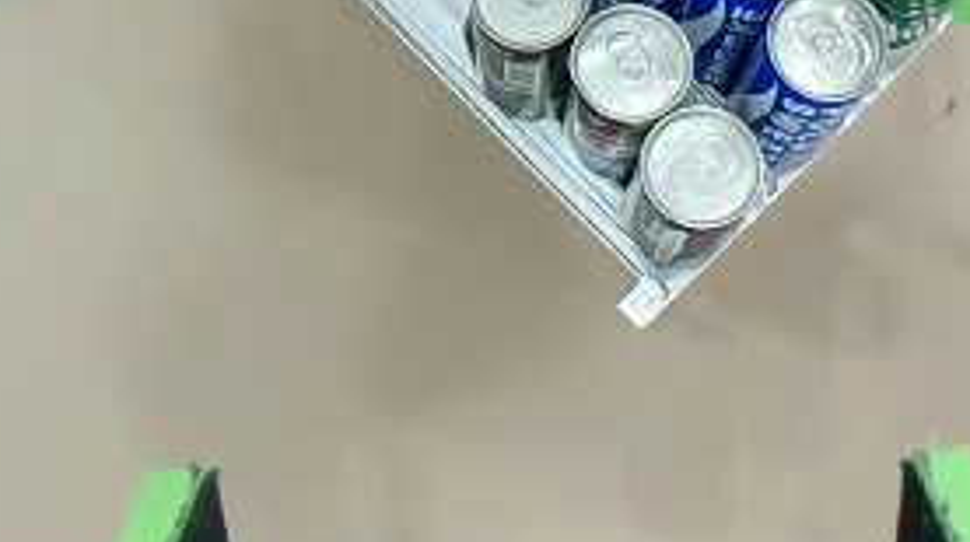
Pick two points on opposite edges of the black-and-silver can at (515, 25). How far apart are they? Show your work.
Real size ≈ 4.3 cm
Edge pixels: (472, 13), (570, 41)
Size in pixels = √((570 − 472)² + (41 − 13)²) = 102 px
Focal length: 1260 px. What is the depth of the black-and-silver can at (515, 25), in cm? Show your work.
Depth = focal length × real size ÷ size in pixels = 1260 × 4.3 ÷ 102 = 53.1 cm
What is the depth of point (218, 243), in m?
0.627
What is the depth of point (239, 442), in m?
0.599
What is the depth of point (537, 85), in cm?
57.4
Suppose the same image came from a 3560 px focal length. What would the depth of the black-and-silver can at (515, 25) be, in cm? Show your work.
Depth = focal length × real size ÷ size in pixels = 3560 × 4.3 ÷ 102 = 150.1 cm
